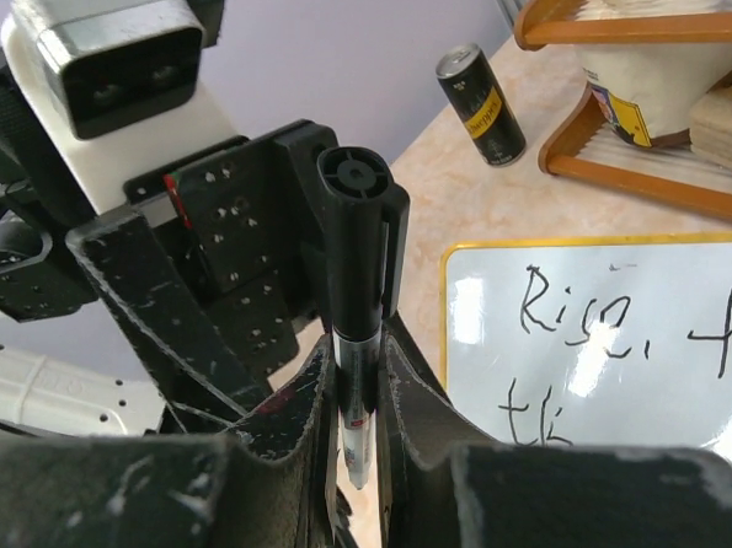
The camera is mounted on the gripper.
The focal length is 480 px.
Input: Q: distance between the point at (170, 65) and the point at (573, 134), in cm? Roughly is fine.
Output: About 49 centimeters, straight-line.
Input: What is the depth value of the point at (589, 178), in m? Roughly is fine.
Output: 0.49 meters or so.
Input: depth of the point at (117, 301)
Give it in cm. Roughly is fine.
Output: The camera is 15 centimeters from the point at (117, 301).
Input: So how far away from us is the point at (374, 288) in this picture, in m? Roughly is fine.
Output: Roughly 0.09 meters from the viewpoint.
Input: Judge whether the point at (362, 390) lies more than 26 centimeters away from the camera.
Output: No.
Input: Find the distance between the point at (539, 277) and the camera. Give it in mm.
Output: 313 millimeters, roughly.
